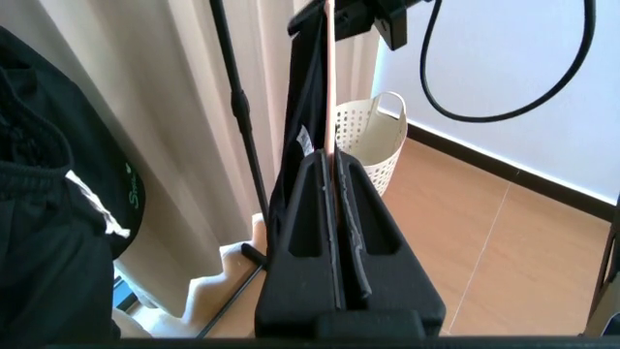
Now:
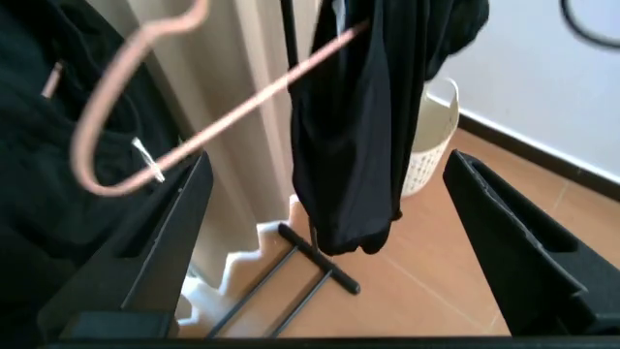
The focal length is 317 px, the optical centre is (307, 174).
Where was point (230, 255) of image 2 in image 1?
[193, 281]
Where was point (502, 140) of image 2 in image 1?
[450, 147]
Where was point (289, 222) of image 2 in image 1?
[252, 242]
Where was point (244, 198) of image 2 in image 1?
[203, 221]
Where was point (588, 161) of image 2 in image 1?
[525, 163]
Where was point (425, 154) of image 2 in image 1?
[378, 166]
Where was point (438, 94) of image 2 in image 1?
[388, 107]
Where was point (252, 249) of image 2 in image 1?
[216, 273]
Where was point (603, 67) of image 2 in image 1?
[525, 79]
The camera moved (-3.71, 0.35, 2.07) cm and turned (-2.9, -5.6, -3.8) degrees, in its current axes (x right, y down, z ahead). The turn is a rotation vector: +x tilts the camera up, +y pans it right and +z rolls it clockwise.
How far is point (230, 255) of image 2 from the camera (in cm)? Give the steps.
Match in image 1: (193, 281)
Lens distortion: small
Corrected for the turn = (193, 281) rotated by (2.9, 5.6, 3.8) degrees = (222, 254)
Disparity in x = 222 − 230 = -8 px, too small to triangulate
Estimated depth ≈ 120.8 cm
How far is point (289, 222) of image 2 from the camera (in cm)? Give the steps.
Match in image 1: (252, 242)
Lens distortion: small
Corrected for the turn = (252, 242) rotated by (2.9, 5.6, 3.8) degrees = (280, 222)
Disparity in x = 280 − 289 = -9 px, too small to triangulate
Estimated depth ≈ 131.6 cm
